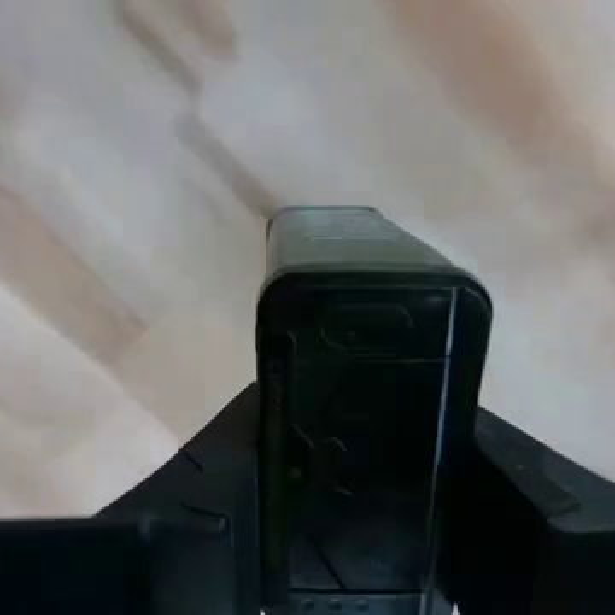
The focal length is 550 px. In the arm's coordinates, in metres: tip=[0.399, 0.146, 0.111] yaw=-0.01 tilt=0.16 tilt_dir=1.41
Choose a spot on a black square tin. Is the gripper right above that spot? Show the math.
Black square tin: at (371, 385)
Spot straight below the gripper: (351, 404)
Error right in the picture ≈ -0.001 m
Error up in the picture ≈ 0.015 m
Picture right, in the arm's axes = (cos(yaw), sin(yaw)) = (cos(-0.01), sin(-0.01)) = (1.000, -0.010)
Picture up, in the arm's axes = (-sin(yaw), cos(yaw)) = (0.010, 1.000)
Move = error right · picture right + error up · picture up = -0.001 · (1.000, -0.010) + 0.015 · (0.010, 1.000) = (-0.001, 0.015) m
Goal = tip + move = (0.399, 0.146) + (-0.001, 0.015) = (0.398, 0.161) m
Distance to move = √((-0.001)² + 0.015²) = 0.015 m
Lined up (within 0.02 m)? 0.015 < 0.02, so yes
